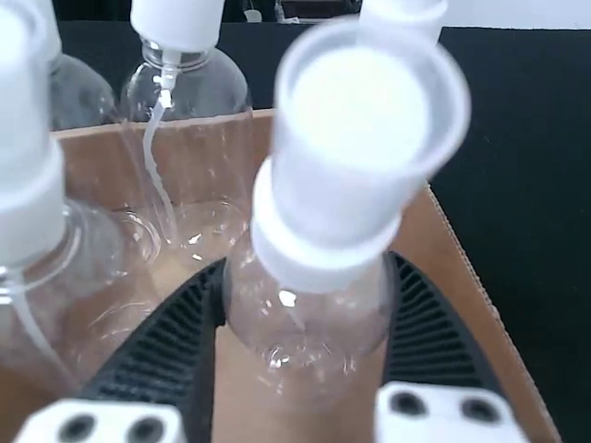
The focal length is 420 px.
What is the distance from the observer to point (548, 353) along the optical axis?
187 mm

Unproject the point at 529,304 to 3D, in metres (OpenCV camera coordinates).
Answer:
(0.115, 0.042, 0.202)

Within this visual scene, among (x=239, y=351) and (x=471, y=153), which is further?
(x=471, y=153)

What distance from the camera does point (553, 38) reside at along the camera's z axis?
1.116 ft

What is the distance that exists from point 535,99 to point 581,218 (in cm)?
10.6

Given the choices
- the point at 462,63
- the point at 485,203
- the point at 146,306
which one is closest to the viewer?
the point at 146,306

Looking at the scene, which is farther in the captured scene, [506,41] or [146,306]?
[506,41]

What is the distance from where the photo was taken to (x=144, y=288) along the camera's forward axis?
0.590ft

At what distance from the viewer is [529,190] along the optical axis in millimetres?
244

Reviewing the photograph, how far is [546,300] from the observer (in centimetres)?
20.4

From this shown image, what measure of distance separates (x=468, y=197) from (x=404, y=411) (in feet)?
0.60

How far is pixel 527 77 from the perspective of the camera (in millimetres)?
313

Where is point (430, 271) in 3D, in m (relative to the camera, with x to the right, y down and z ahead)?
(0.053, 0.021, 0.158)

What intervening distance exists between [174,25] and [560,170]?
247mm

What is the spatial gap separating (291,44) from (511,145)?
0.16 meters

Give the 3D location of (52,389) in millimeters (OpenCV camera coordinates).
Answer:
(-85, 61, 150)

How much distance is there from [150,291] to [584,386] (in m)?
0.19

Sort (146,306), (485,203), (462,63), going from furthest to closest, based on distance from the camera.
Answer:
(462,63) → (485,203) → (146,306)

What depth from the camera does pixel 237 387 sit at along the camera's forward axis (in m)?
0.16

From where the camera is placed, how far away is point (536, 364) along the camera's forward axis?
183 millimetres

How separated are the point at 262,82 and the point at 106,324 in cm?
17.3

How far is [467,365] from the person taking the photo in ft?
0.29

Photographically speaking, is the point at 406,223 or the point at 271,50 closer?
the point at 406,223
